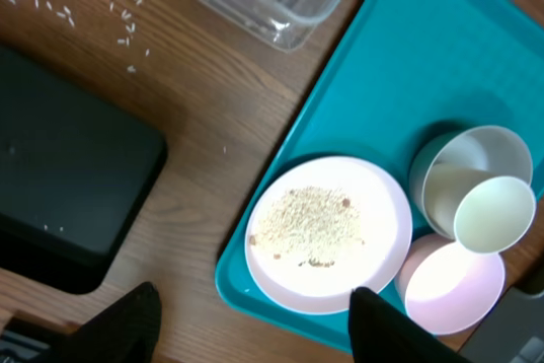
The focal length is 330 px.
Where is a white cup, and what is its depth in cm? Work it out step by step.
Position in the image: (479, 203)
Endpoints: (469, 250), (486, 171)
Apparent size = sqrt((486 - 469)^2 + (250 - 171)^2) = 81 px
Actual size: about 7.5 cm
Distance from the camera = focal length * actual size / apparent size = 330 * 7.5 / 81 = 30.6 cm
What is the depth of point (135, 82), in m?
0.309
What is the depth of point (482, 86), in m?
0.351
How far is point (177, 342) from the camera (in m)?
0.393
